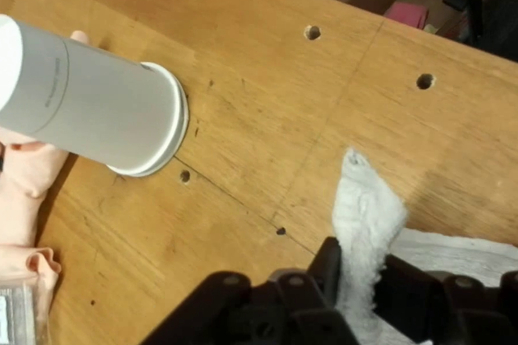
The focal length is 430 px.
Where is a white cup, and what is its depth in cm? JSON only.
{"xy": [97, 104], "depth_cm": 27.6}
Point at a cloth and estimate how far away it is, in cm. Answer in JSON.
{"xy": [425, 251], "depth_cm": 22.6}
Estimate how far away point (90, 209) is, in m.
0.373
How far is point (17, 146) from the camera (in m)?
0.391
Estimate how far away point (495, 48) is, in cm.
96.4
